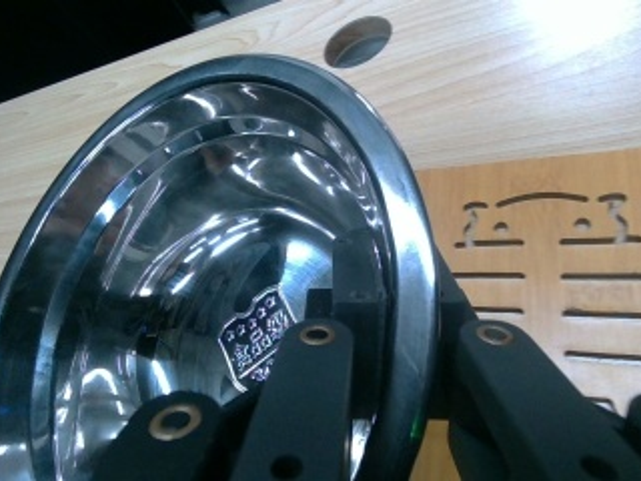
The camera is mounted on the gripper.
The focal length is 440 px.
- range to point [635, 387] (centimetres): 13.8
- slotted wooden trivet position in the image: [609, 279]
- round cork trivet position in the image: No round cork trivet in view
